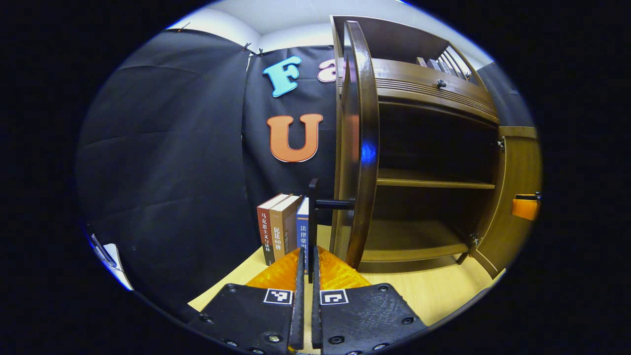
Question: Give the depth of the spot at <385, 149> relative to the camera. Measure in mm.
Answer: ~557mm

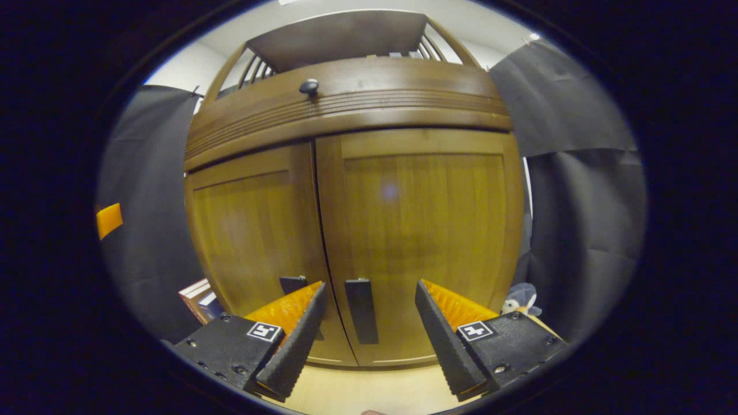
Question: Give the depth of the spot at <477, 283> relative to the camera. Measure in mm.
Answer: ~229mm

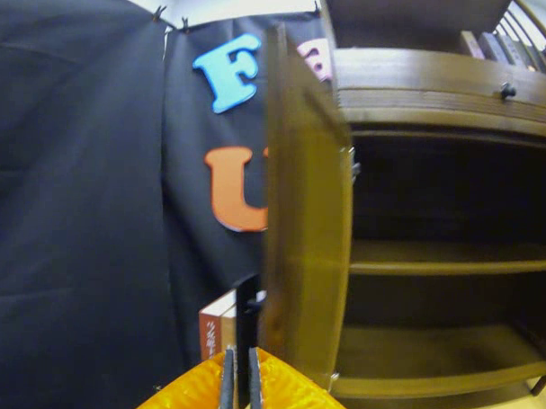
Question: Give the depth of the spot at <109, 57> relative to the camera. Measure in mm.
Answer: ~657mm

